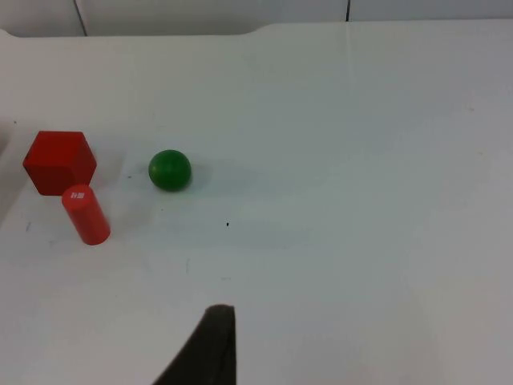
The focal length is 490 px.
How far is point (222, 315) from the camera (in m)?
0.11
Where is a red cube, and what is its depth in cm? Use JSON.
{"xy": [59, 162], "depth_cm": 48.7}
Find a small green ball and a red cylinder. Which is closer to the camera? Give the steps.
Small green ball: pixel (170, 172), depth: about 49.8 cm
Red cylinder: pixel (82, 208), depth: about 43.8 cm
Compare the depths: 43.8 < 49.8
Closer to the camera: red cylinder
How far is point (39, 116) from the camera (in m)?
0.61
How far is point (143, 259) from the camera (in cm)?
46.8
